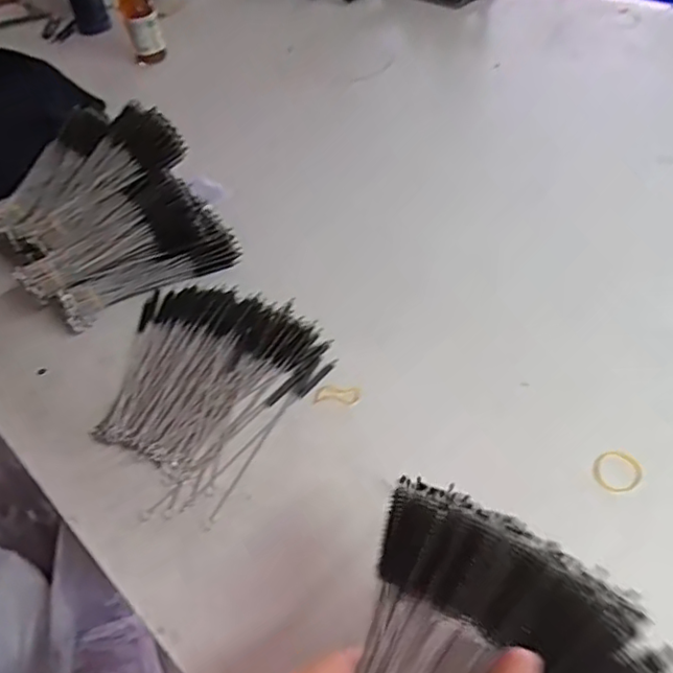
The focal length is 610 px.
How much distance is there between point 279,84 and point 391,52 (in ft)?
0.821

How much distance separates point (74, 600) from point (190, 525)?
0.266 meters

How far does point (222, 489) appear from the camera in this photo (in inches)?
20.81

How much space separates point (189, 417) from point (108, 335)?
0.584 feet

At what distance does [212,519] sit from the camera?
0.507 metres

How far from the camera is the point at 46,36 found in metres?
1.316

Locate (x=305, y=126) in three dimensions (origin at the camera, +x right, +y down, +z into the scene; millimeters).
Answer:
(-54, -367, 1075)

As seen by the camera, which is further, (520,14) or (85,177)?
(520,14)

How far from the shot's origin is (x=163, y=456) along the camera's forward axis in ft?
1.803

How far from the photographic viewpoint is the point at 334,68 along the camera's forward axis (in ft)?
3.717

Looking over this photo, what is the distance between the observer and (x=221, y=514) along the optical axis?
0.512 metres

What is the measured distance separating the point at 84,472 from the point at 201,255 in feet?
0.890

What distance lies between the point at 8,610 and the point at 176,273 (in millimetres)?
439

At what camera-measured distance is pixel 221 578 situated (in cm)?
47.7

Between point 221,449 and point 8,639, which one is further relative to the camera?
point 8,639

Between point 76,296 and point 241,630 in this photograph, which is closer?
point 241,630

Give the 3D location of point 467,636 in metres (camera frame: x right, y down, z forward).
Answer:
(0.066, 0.150, 0.307)

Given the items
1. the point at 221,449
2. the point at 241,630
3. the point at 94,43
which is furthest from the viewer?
the point at 94,43

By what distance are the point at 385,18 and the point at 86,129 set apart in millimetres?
709

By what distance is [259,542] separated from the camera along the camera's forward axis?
1.615 ft

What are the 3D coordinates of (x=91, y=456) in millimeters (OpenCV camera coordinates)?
(-227, 111, 569)

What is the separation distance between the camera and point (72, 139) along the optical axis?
74.0 cm

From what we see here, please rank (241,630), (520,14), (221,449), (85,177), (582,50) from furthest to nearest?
(520,14), (582,50), (85,177), (221,449), (241,630)
